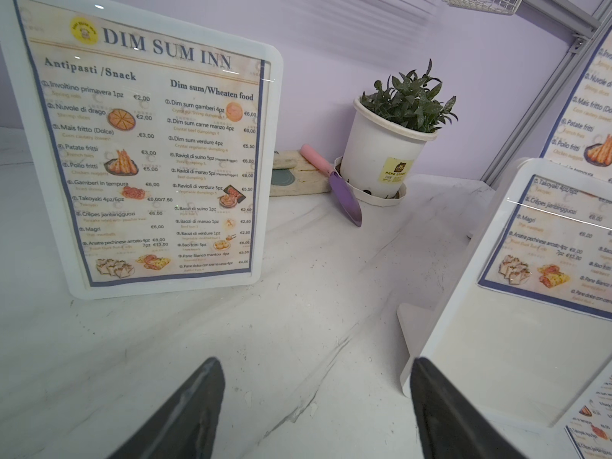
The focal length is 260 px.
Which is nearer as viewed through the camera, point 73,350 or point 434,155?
point 73,350

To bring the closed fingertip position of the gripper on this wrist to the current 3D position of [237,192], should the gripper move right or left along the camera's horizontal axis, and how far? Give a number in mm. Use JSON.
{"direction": "left", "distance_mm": 69}

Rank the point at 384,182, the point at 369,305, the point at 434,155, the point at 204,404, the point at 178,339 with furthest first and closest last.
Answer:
the point at 434,155
the point at 384,182
the point at 369,305
the point at 178,339
the point at 204,404

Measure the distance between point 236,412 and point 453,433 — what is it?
192 millimetres

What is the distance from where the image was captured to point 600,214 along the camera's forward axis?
0.165 m

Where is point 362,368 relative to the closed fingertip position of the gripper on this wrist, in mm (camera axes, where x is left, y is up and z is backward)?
(-51, -81, -162)

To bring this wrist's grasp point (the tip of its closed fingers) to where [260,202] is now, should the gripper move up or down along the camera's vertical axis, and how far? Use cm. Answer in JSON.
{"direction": "up", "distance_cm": 7.4}

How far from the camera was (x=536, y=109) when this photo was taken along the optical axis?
2.215 ft

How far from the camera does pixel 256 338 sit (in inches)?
10.15

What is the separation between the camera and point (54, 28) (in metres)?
0.161

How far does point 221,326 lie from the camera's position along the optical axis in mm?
259

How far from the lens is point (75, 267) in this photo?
231 millimetres

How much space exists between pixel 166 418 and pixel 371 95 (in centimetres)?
51.7

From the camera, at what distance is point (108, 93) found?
0.184 meters

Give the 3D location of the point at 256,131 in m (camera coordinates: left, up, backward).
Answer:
(0.042, 0.079, -0.224)

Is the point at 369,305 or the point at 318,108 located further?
the point at 318,108

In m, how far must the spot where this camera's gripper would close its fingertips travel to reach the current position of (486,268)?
0.168

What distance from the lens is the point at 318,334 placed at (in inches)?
10.80

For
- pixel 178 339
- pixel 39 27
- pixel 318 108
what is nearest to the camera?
pixel 39 27

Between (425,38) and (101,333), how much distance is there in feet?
2.205

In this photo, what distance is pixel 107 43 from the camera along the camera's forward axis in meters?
0.172

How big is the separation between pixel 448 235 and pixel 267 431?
1.442ft

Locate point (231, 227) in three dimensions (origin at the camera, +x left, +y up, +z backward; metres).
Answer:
(0.073, 0.003, -0.258)

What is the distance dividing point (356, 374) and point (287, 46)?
492 millimetres

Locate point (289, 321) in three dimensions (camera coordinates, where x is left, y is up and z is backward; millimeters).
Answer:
(17, -92, -278)

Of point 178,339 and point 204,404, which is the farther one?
point 178,339

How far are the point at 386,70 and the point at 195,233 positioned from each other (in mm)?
500
